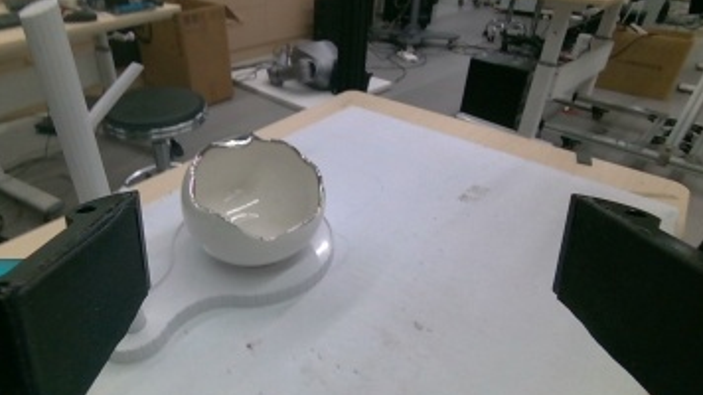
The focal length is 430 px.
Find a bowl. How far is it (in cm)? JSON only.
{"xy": [253, 190], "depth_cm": 44.8}
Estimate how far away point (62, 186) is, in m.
1.73
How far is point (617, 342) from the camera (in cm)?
7.7
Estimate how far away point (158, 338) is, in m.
0.35
